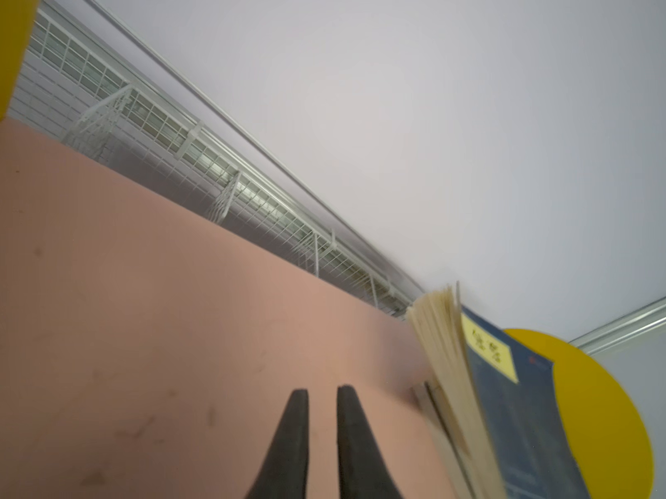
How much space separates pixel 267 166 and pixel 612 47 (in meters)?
0.39

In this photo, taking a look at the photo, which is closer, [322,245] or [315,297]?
[315,297]

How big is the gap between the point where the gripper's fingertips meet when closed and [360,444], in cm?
2.9

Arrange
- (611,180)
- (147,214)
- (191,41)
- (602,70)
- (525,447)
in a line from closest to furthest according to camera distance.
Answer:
(147,214), (525,447), (191,41), (602,70), (611,180)

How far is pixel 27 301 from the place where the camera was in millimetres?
89

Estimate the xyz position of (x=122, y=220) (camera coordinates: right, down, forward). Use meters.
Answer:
(-0.104, -0.014, 0.133)

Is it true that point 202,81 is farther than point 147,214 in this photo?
Yes

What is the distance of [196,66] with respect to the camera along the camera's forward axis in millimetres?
253

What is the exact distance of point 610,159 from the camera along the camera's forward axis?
380mm

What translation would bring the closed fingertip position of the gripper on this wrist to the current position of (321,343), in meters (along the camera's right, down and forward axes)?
(-0.002, 0.011, 0.101)

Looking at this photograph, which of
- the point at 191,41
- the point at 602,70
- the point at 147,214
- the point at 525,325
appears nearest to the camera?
the point at 147,214

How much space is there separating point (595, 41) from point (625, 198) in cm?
22.0

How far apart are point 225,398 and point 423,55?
32.5 centimetres

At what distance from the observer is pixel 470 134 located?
34.3 cm

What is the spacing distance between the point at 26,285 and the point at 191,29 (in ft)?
0.80

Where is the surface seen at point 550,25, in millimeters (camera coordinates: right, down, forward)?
(219, -212, 293)

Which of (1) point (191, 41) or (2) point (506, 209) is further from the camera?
(2) point (506, 209)

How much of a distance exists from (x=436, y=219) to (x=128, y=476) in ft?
1.29

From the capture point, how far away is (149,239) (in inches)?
5.45

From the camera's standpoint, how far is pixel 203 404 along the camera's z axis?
11.3cm

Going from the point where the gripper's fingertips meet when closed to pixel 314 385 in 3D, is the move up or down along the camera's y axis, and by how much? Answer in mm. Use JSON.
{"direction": "down", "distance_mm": 26}

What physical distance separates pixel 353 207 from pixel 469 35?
0.666 feet

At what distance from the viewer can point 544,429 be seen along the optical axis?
0.859 feet

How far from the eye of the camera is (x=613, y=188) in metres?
0.41

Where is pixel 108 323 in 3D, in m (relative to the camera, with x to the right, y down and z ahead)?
(-0.087, 0.027, 0.104)

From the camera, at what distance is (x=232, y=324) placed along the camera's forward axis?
0.484 feet

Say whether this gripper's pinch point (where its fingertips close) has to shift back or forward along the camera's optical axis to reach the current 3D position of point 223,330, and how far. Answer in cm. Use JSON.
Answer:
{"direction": "forward", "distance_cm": 4.7}
